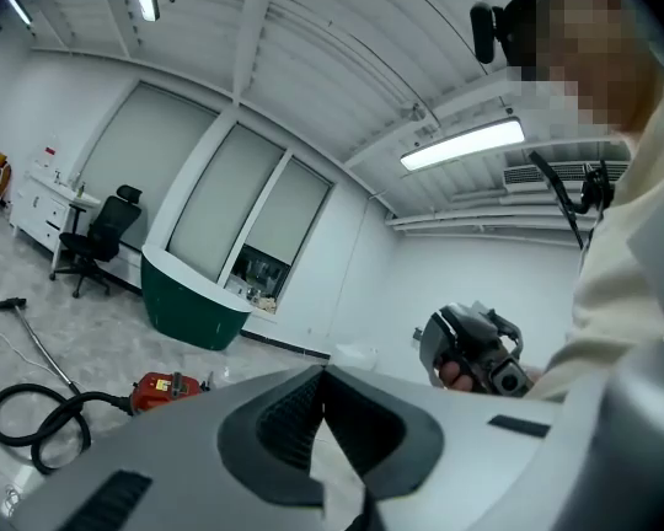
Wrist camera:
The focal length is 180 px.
The vacuum cleaner at (167,391) lies at a distance from the point at (245,150) of about 2.70 metres.
The point at (225,225) lies at a distance from the point at (380,255) of about 2.40 metres.
The point at (287,138) lies at a distance from the point at (450,273) of about 2.87 metres.
The point at (368,266) lies at a distance from the point at (255,128) of about 2.62 metres.
The point at (368,266) lies at roughly 3.01 metres from the camera.
